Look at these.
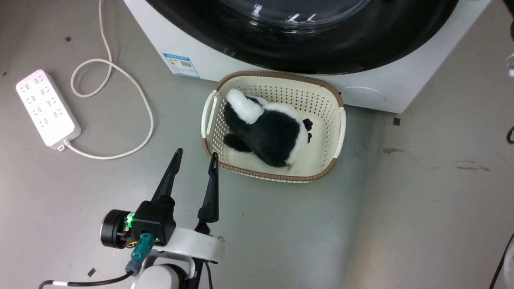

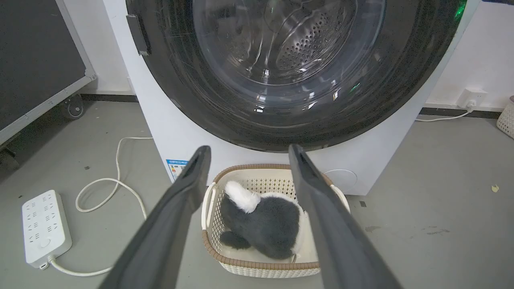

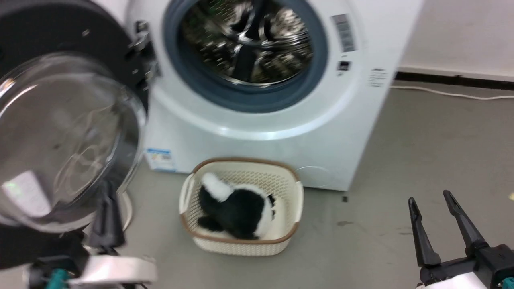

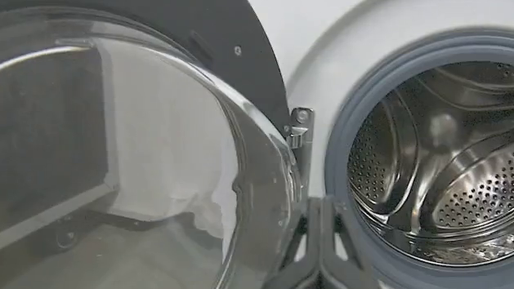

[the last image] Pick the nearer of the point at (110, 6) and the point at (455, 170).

the point at (110, 6)

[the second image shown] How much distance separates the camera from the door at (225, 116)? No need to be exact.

39 cm

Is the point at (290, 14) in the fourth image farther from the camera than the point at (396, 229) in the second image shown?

no

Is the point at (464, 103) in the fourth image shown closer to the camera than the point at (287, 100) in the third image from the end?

no

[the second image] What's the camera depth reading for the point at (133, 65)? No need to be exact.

38 cm

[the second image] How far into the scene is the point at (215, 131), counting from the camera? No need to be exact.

41 cm

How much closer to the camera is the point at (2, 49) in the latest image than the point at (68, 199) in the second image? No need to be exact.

39 cm

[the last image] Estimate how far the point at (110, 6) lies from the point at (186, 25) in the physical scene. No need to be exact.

6 cm

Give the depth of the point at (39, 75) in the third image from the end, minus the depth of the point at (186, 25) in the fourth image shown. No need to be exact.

43 cm

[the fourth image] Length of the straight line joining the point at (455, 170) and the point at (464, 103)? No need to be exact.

14 cm

